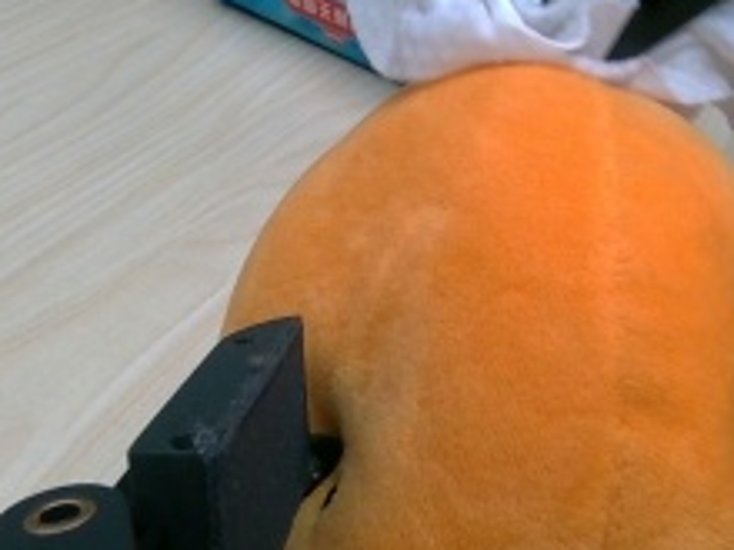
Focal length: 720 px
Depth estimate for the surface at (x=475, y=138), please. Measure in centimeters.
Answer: ~10 centimeters
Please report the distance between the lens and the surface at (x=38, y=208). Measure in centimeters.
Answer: ~27 centimeters
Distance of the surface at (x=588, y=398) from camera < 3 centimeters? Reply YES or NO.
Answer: NO
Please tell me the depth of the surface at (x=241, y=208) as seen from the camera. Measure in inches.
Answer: ~10 inches
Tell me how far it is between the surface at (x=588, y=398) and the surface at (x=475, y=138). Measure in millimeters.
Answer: ~42 millimeters
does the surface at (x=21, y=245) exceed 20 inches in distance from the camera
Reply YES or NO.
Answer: NO
